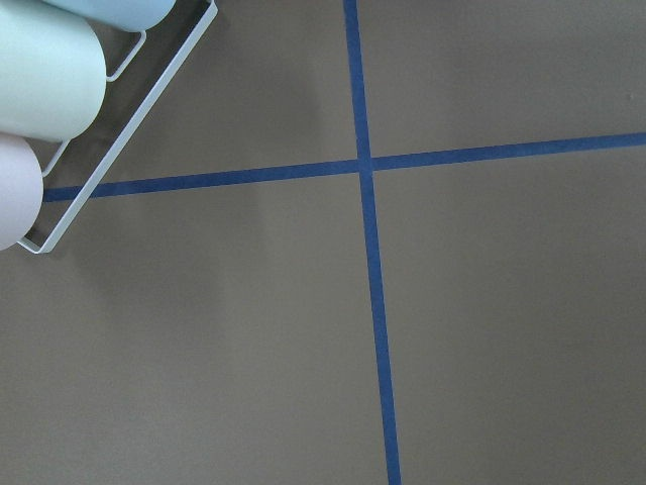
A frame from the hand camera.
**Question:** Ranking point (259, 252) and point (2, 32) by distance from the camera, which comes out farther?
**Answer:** Point (259, 252).

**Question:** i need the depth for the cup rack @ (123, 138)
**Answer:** About 13.6 inches.

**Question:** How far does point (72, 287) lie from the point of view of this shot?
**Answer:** About 14.0 inches.

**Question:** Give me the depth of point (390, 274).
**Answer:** About 14.1 inches.

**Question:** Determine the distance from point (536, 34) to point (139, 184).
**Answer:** About 12.6 inches.

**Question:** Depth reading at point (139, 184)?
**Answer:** About 13.9 inches.

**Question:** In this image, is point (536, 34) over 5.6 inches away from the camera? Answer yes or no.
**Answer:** Yes.

